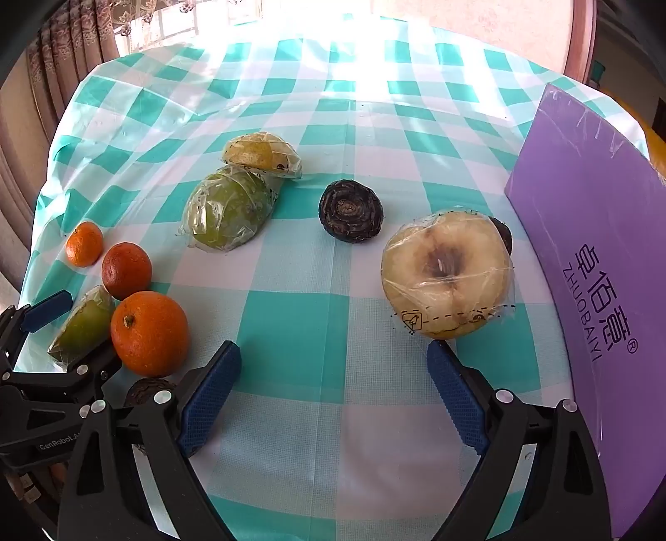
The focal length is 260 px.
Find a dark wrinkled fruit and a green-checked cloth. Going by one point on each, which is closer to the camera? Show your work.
Dark wrinkled fruit: at (350, 209), depth ≈ 14.5 cm
Green-checked cloth: at (336, 438), depth ≈ 9.5 cm
Compare the depths: 9.5 < 14.5
Answer: green-checked cloth
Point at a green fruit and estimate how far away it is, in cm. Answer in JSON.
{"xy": [229, 205], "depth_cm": 14.1}
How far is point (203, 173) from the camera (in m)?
0.213
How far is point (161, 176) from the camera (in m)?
0.219
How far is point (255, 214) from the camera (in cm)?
15.4
